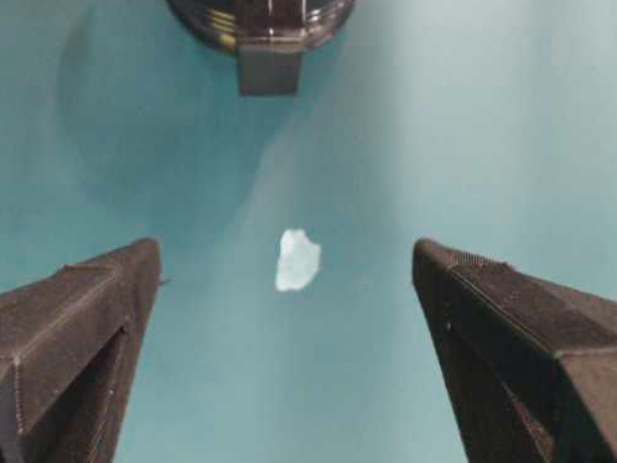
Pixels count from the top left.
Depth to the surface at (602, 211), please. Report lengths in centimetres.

23.9 cm

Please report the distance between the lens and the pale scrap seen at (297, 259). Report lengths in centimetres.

23.0 cm

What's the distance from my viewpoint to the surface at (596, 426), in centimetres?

9.0 cm

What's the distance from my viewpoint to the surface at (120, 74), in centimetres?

23.8 cm

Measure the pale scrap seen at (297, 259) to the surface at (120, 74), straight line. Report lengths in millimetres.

78 mm

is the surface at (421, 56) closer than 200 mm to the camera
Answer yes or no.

no

